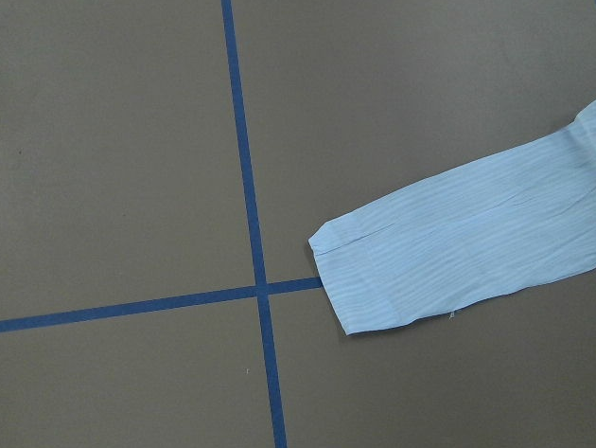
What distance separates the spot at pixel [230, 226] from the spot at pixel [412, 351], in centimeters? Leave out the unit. 19.8
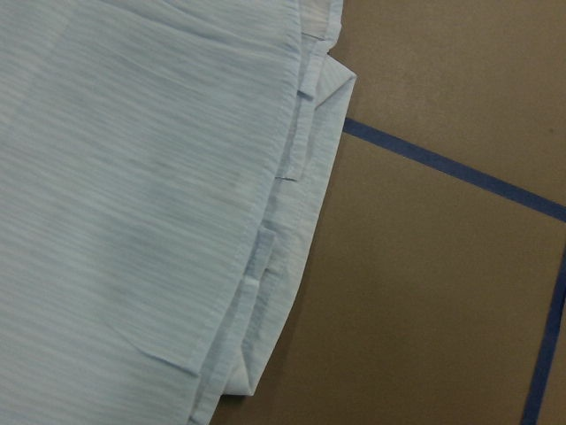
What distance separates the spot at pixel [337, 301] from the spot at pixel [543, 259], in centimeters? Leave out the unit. 13.4
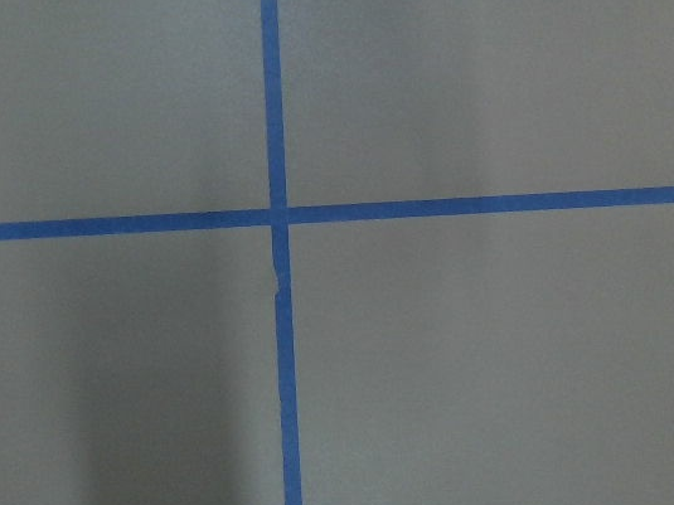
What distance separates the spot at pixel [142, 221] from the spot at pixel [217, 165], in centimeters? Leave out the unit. 5.4
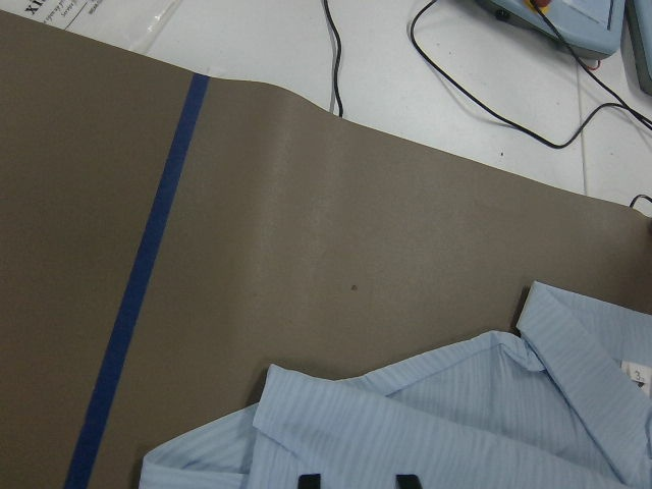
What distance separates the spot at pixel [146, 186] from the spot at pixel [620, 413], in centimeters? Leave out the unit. 33.7
